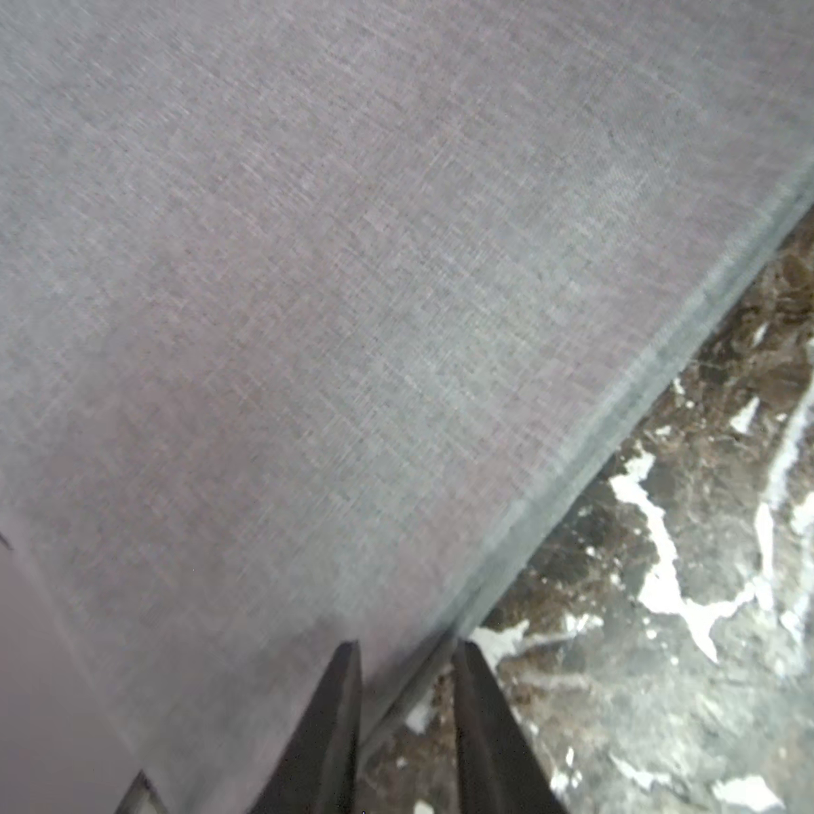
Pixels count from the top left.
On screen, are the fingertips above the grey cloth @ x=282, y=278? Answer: No.
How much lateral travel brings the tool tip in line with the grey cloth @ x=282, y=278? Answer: To line the gripper up with the grey cloth @ x=282, y=278, it needs to move 1.2 inches to the left.
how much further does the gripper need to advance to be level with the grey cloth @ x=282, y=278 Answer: Along the gripper's pointing direction, the grey cloth @ x=282, y=278 lies ahead of the fingertips by 2.1 inches.
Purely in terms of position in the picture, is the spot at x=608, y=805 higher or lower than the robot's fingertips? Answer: In the picture, the spot at x=608, y=805 appears lower than the robot's fingertips.
